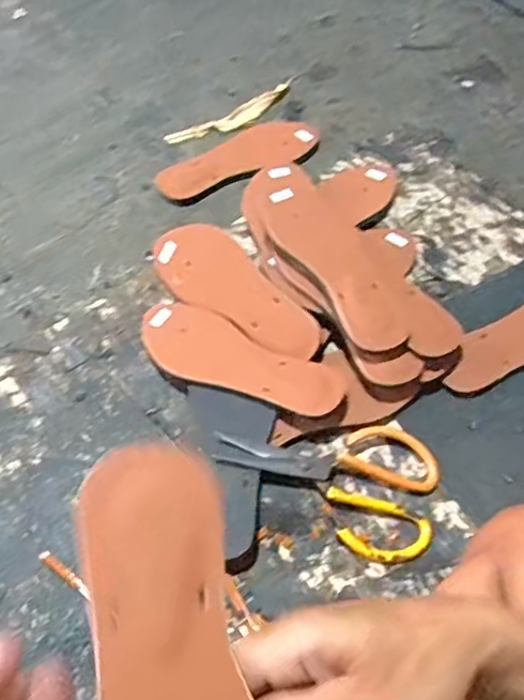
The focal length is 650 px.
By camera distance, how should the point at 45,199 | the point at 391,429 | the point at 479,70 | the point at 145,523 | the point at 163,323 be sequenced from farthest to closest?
the point at 479,70, the point at 45,199, the point at 163,323, the point at 391,429, the point at 145,523

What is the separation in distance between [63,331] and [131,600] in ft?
1.68

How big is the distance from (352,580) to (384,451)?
0.452 ft

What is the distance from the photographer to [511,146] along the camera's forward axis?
0.94 meters

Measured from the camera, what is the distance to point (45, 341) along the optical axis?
74.2 centimetres

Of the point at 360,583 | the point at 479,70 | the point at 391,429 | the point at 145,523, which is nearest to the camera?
the point at 145,523

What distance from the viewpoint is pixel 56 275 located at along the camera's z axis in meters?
0.80

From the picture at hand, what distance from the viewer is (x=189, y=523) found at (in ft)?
1.01

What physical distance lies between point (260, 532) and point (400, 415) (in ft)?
0.63

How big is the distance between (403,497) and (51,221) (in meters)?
0.55

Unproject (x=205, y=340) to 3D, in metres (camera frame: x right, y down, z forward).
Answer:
(-0.063, -0.010, 0.727)

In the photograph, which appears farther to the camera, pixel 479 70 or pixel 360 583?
pixel 479 70

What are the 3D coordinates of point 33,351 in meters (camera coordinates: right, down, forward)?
(-0.258, 0.002, 0.732)

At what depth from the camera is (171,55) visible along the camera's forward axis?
1.01 metres

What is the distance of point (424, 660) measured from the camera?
282 millimetres

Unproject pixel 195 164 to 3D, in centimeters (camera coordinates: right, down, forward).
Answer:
(-9.2, -25.4, 90.0)

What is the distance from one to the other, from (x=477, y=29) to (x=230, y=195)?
0.51 metres

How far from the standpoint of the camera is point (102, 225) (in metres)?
0.85

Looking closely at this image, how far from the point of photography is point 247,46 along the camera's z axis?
1031 millimetres

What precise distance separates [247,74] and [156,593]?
2.919 feet

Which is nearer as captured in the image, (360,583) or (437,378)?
(360,583)

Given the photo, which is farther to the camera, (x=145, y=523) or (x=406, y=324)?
(x=406, y=324)

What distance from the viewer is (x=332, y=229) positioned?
75.2cm
